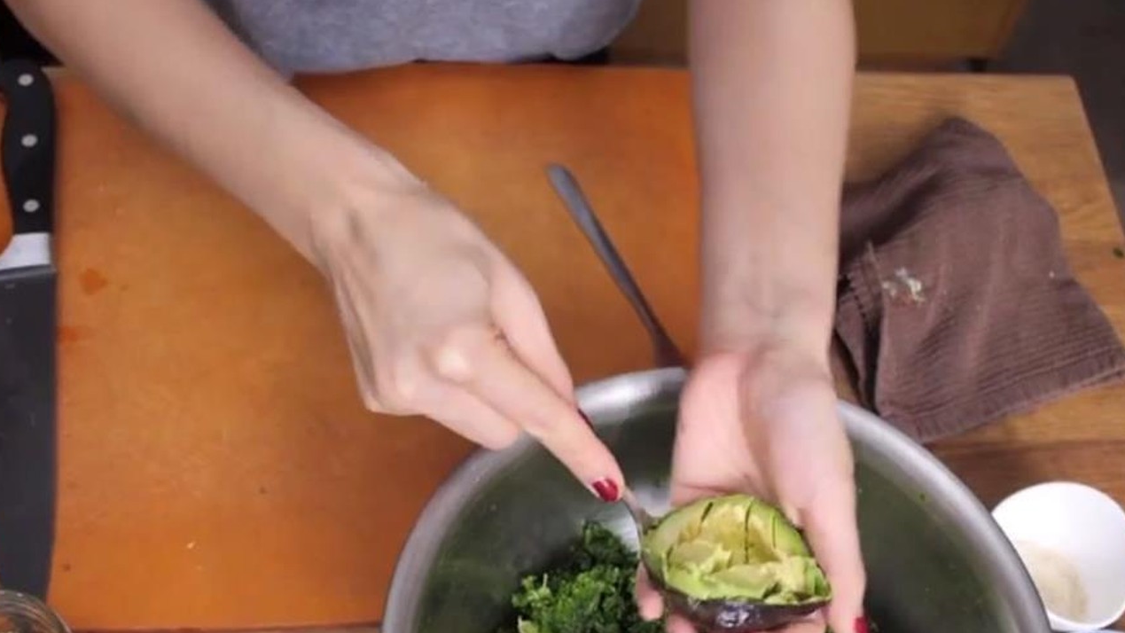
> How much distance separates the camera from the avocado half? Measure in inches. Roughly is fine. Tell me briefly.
Looks like 39 inches.
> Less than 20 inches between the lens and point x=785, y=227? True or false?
false
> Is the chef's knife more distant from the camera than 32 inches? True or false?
true
